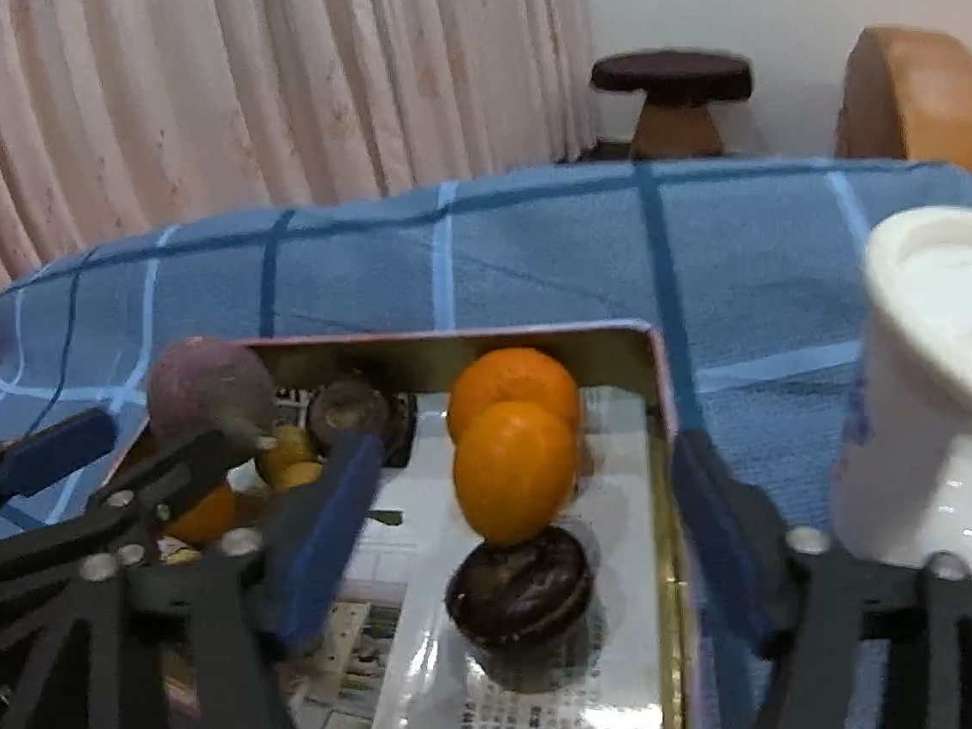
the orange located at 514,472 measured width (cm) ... 3.3
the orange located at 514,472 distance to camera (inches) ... 5.2
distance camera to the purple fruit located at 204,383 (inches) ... 6.2
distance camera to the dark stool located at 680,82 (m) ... 1.644
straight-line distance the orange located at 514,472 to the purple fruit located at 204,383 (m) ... 0.112
